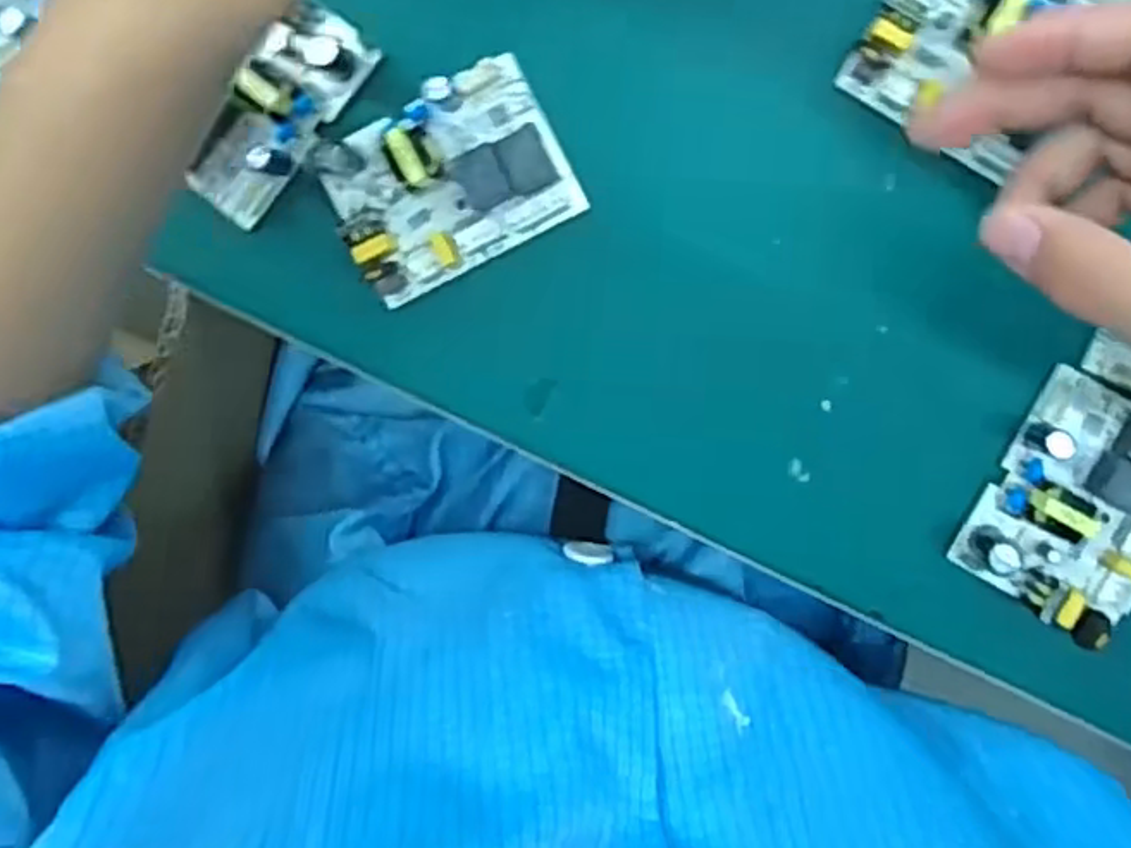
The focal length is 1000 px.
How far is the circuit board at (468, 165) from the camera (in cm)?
34.9
